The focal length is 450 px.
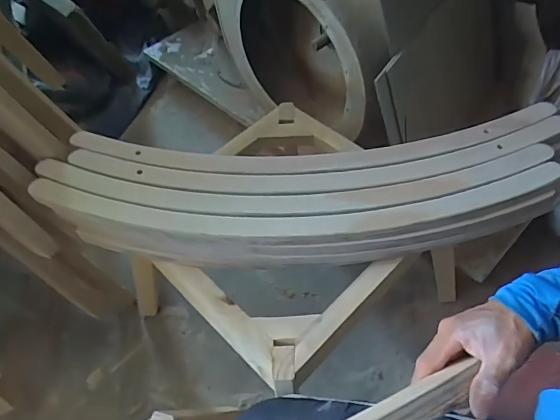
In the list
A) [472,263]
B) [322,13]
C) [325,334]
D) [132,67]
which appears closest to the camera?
[325,334]

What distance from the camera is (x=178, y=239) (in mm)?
723

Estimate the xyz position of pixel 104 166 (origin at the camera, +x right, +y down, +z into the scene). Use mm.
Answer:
(-306, -75, 803)

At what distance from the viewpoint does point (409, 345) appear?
3.450 ft

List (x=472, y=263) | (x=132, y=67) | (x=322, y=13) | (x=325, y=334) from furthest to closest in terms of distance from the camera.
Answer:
(x=132, y=67)
(x=472, y=263)
(x=322, y=13)
(x=325, y=334)

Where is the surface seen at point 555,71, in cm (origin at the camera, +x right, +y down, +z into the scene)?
(70.5, -35.5, 110.6)

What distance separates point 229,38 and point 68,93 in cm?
67.5

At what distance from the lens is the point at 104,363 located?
3.718 feet

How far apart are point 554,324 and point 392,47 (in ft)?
2.58

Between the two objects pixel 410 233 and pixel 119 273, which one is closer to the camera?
pixel 410 233

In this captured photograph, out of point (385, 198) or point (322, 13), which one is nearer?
point (385, 198)

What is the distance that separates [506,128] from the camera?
0.80 m

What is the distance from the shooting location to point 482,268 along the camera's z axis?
3.567 feet

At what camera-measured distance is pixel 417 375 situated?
0.43m

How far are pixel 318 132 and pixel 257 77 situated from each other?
13.32 inches

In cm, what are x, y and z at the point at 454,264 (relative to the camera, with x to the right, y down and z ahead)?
(42.8, 13.3, 107.3)

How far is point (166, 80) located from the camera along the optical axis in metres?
1.62

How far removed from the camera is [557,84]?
111.1cm

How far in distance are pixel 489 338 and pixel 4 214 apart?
2.450ft

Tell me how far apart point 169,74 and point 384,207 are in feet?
3.79

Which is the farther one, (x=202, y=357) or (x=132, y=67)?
(x=132, y=67)

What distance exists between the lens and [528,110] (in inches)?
32.65

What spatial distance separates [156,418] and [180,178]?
37.0 centimetres
